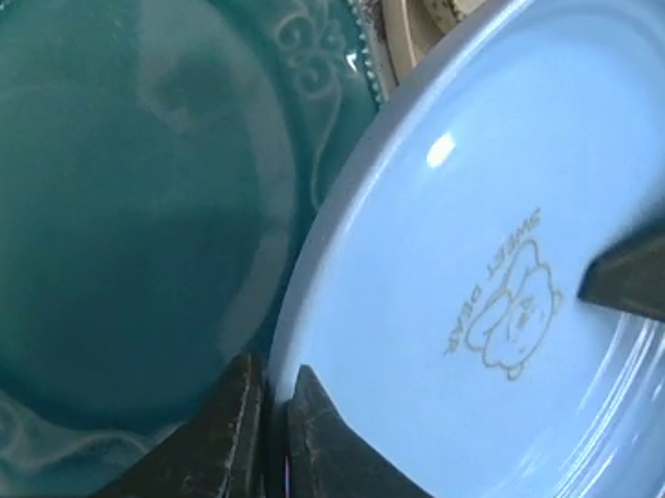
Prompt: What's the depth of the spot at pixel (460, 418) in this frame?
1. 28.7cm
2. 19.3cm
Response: 2

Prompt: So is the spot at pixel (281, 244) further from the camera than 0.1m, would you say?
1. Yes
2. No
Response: 1

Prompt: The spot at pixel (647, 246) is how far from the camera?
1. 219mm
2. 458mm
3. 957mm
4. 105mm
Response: 1

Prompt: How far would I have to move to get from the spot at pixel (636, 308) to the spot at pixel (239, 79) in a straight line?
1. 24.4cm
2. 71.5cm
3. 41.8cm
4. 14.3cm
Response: 4

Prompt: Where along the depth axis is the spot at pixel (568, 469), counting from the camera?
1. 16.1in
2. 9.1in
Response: 2

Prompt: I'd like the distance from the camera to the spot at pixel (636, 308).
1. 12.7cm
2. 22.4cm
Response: 2

